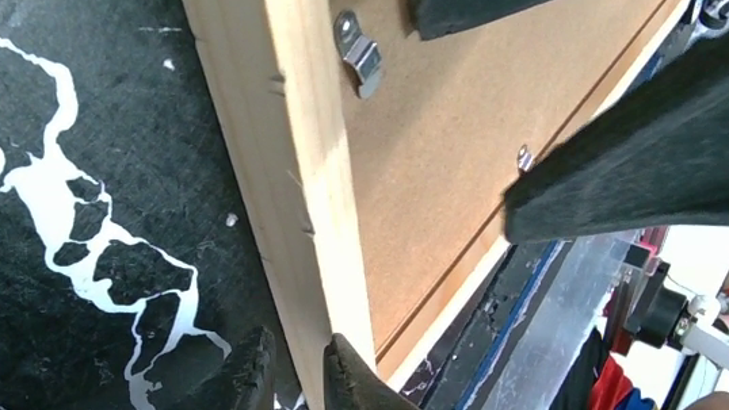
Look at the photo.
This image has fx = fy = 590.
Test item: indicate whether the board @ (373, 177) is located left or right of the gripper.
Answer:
From what I can see, right.
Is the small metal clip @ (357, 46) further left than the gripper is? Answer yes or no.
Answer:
no
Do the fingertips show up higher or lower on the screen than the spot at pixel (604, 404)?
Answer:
The fingertips are higher in the camera image.
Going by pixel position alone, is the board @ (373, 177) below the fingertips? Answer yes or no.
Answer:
No.
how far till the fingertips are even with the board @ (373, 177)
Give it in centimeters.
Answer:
About 3.7 cm, forward only.
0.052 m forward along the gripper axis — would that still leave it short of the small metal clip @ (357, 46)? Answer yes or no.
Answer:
no
